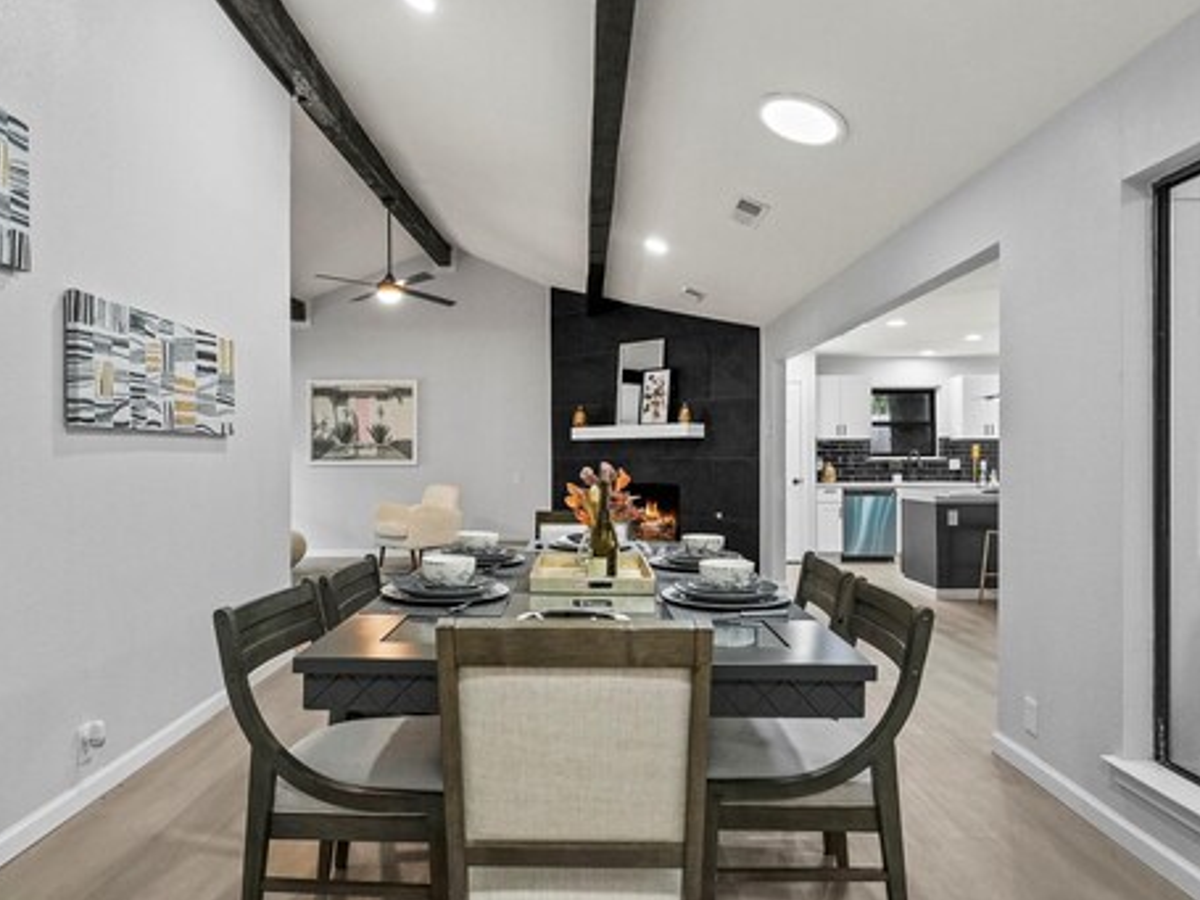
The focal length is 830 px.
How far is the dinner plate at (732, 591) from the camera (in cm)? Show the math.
Endpoints: (671, 591), (779, 593)
Real size ≈ 26.6 cm
Apparent size = √((779 − 671)² + (593 − 591)²) = 108 px
Depth = focal length × real size ÷ apparent size = 830 × 26.6 ÷ 108 = 204.4 cm
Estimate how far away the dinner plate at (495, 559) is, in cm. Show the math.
Endpoints: (454, 553), (524, 554)
Real size ≈ 22.2 cm
Apparent size = √((524 − 454)² + (554 − 553)²) = 70 px
Depth = focal length × real size ÷ apparent size = 830 × 22.2 ÷ 70 = 263.2 cm
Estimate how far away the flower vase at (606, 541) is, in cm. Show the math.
Endpoints: (606, 496), (605, 577)
Real size ≈ 21.1 cm
Apparent size = √((606 − 605)² + (577 − 496)²) = 81 px
Depth = focal length × real size ÷ apparent size = 830 × 21.1 ÷ 81 = 216.2 cm
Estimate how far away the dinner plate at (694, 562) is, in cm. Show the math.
Endpoints: (649, 561), (751, 562)
Real size ≈ 32.3 cm
Apparent size = √((751 − 649)² + (562 − 561)²) = 102 px
Depth = focal length × real size ÷ apparent size = 830 × 32.3 ÷ 102 = 262.8 cm
